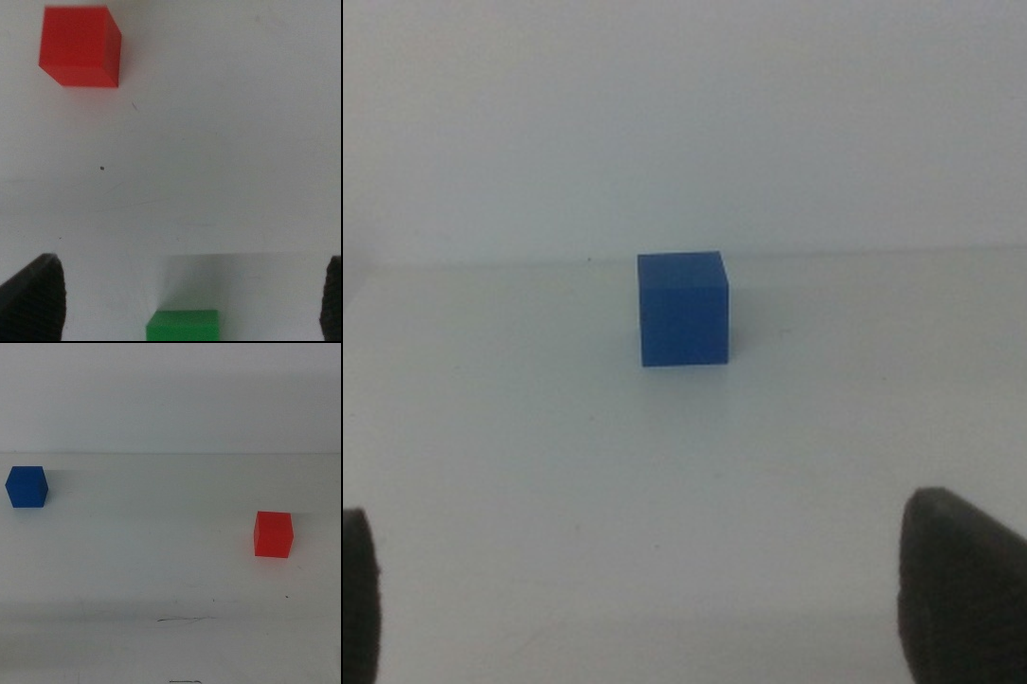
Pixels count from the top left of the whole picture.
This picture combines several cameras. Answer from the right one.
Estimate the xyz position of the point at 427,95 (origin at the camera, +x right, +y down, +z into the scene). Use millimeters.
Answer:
(-178, -171, 588)

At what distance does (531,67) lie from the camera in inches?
22.82

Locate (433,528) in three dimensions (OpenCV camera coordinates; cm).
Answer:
(-11.3, 8.4, 38.0)

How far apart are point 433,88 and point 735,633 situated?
0.431 meters

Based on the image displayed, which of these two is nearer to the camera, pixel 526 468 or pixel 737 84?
pixel 526 468

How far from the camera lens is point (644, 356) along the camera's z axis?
0.505 metres

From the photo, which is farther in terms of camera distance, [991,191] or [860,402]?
[991,191]

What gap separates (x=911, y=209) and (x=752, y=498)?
313mm

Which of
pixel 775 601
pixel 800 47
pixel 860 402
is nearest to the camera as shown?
pixel 775 601

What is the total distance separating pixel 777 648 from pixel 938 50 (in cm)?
42.0

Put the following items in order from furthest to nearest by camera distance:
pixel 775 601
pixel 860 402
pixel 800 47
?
pixel 800 47
pixel 860 402
pixel 775 601

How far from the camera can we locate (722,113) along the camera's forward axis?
0.595 metres

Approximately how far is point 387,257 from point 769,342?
1.008 ft

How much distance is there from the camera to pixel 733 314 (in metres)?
0.568

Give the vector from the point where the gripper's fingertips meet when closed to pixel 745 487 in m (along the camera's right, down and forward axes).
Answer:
(0.032, 0.039, 0.284)

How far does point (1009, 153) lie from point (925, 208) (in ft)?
0.210

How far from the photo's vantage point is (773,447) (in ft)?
1.420

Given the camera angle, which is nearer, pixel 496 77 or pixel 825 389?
pixel 825 389

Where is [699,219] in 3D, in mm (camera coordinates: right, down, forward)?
(10, -90, 630)

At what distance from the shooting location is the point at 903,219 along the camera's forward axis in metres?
0.631

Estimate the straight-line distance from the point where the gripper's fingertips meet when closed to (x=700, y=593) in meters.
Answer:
0.235

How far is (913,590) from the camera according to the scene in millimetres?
115

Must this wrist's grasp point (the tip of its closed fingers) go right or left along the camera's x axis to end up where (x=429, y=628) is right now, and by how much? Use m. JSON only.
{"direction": "left", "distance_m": 0.095}

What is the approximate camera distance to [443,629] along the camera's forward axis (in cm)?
32.7

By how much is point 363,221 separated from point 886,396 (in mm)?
401

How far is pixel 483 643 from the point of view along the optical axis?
321 millimetres

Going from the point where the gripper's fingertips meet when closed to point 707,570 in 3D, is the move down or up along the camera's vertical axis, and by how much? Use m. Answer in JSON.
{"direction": "down", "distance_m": 0.065}
